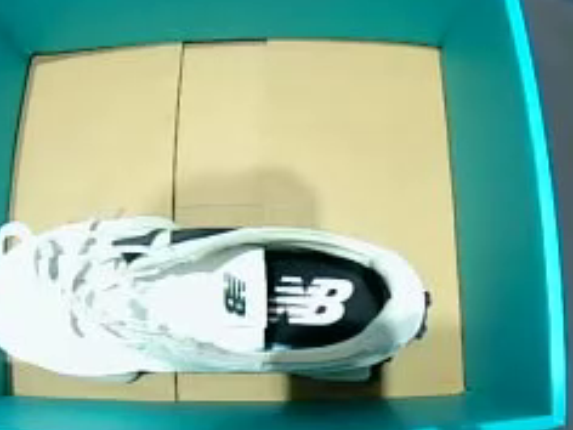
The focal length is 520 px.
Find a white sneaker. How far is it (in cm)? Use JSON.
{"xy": [195, 300], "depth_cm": 26.7}
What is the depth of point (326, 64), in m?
0.382
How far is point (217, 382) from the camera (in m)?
0.354
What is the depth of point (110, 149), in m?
0.353
